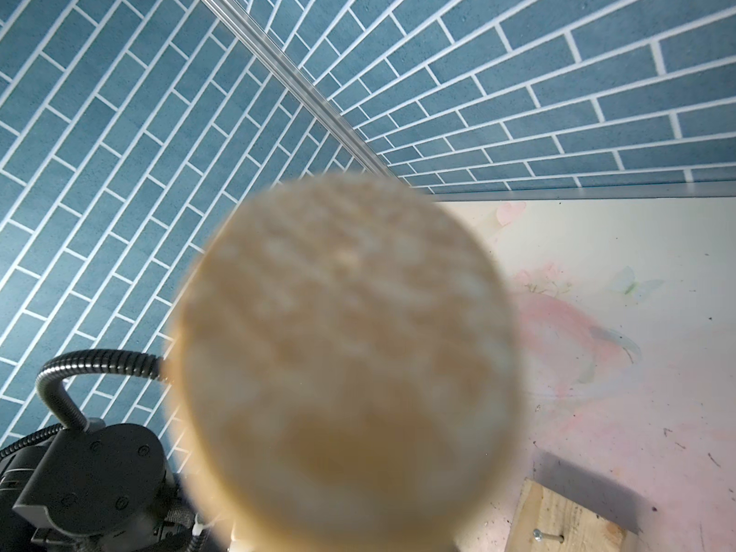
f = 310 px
The spot at pixel 65,485 is at a depth of 16.9 centimetres.
The picture puts the spot at pixel 711,308 at a depth of 32.6 centimetres.
By my estimate, the spot at pixel 616,223 is 43.2 centimetres from the camera.
The depth of the spot at pixel 547,316 is 43.3 centimetres.
Measured from the camera, the spot at pixel 264,82 is 68.5 centimetres away.
